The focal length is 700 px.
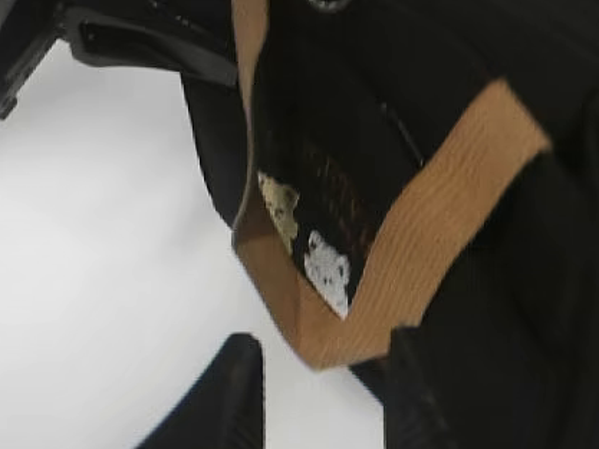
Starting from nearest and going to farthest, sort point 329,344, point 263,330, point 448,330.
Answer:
point 448,330
point 329,344
point 263,330

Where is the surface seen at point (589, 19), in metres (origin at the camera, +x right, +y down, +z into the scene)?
(0.065, -0.046, 0.157)

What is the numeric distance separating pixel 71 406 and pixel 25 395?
0.032 meters

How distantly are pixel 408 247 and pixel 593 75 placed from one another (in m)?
0.064

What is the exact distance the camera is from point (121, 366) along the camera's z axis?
15.16 inches

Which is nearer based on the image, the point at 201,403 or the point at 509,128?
the point at 201,403

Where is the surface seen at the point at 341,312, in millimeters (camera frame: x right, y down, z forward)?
(14, 30, 243)

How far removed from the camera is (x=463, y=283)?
186 millimetres

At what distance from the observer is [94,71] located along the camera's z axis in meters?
0.521

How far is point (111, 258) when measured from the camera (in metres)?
0.426

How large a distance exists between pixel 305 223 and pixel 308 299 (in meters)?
0.031

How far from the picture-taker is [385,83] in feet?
0.633

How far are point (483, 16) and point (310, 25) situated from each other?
5.9 cm

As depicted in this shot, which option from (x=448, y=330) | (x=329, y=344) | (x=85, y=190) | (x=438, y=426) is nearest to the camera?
(x=438, y=426)

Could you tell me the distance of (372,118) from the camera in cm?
20.1

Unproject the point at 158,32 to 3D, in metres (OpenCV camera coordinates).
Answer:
(-0.051, -0.069, 0.260)

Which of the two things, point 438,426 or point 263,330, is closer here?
point 438,426

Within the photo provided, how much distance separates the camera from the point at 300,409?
1.112 ft

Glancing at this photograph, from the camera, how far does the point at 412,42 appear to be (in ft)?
0.593

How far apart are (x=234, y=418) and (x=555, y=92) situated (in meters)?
0.106

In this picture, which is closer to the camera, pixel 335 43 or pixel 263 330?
pixel 335 43

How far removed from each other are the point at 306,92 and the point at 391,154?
0.132 feet

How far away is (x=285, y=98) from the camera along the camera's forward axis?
23.2 centimetres
